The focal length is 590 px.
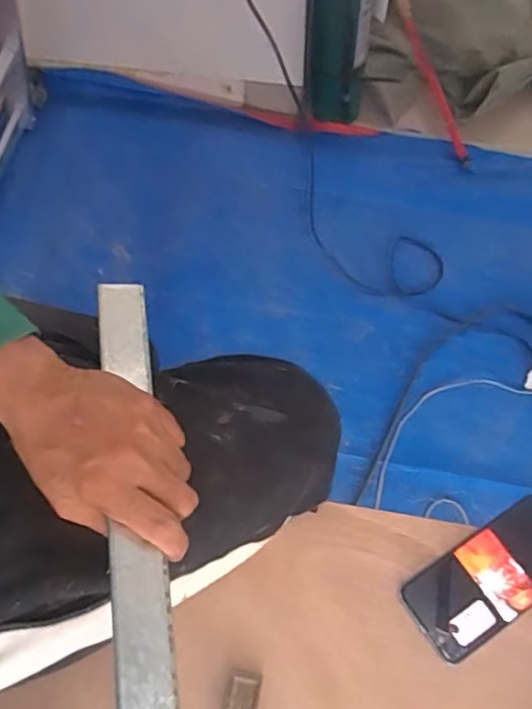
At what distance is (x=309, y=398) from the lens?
1.631 feet

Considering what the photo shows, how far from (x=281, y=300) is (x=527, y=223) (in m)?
0.614

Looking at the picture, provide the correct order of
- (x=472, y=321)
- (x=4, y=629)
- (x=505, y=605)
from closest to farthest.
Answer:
(x=4, y=629)
(x=505, y=605)
(x=472, y=321)

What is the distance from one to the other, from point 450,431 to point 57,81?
1.372 metres

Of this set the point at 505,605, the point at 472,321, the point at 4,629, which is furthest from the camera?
the point at 472,321

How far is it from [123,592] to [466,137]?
1.543m

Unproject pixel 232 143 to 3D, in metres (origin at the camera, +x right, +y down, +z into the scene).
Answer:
(-0.088, -0.546, 1.609)

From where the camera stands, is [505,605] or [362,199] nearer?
[505,605]

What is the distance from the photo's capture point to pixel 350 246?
4.724 ft

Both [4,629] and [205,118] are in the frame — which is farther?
[205,118]

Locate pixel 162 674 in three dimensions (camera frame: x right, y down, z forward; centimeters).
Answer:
(-6.4, 19.7, 34.5)

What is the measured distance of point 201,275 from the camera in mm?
1465

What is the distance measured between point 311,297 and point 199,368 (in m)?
0.895

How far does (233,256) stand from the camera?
1.476 m

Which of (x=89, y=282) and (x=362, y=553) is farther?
(x=89, y=282)

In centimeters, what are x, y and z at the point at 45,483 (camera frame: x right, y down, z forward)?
(-14.7, 8.7, 38.7)

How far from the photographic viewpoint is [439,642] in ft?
1.506

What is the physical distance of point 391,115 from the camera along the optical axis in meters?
1.547

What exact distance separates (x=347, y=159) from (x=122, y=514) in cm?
132.4

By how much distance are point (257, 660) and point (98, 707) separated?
13.2 centimetres

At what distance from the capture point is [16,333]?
416 mm

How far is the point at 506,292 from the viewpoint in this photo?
1363 mm

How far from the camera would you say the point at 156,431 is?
40.3cm
